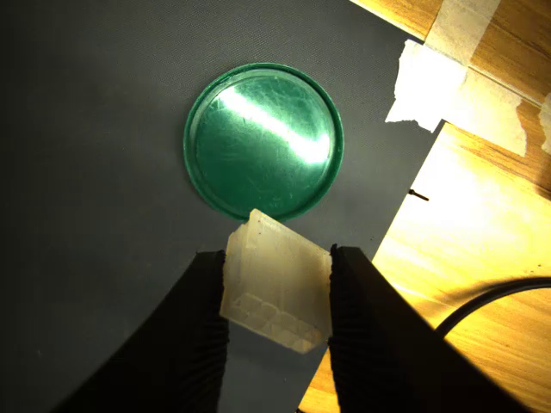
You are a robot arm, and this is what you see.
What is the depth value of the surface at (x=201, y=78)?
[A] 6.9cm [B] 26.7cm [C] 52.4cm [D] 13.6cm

B

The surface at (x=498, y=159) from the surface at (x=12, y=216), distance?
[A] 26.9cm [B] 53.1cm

A

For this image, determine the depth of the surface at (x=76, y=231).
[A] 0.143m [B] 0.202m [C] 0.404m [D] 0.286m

D

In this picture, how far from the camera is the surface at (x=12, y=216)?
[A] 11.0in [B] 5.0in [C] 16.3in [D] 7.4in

A

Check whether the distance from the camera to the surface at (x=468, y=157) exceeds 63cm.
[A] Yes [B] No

B

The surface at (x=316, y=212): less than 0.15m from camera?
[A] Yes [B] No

B

